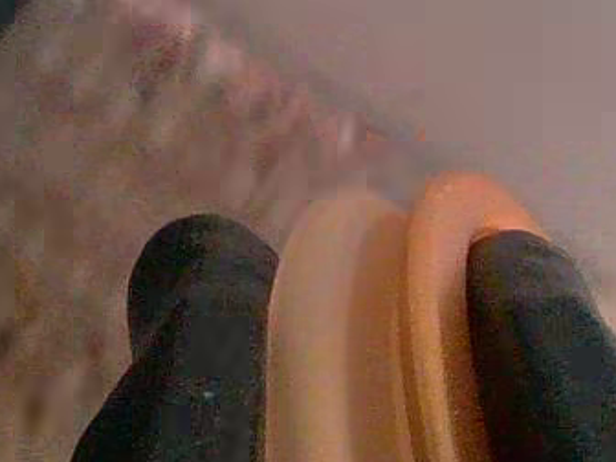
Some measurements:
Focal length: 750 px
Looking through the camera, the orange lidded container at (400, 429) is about 6.7 cm away.
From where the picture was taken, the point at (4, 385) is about 73.1 cm away.
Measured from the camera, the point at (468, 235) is 9.0 cm away.
